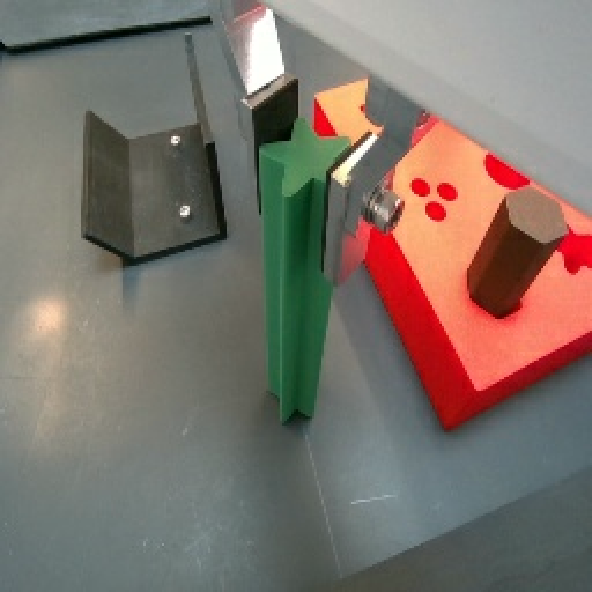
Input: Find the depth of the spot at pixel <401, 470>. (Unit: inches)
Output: 9.0 in
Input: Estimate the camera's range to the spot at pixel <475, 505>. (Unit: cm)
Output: 21.9 cm
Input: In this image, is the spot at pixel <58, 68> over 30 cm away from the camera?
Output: yep
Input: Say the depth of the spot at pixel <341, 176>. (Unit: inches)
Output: 4.5 in
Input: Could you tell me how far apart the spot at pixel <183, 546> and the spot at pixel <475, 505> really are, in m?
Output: 0.176 m
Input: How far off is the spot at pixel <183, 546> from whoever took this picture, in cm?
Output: 20.8 cm
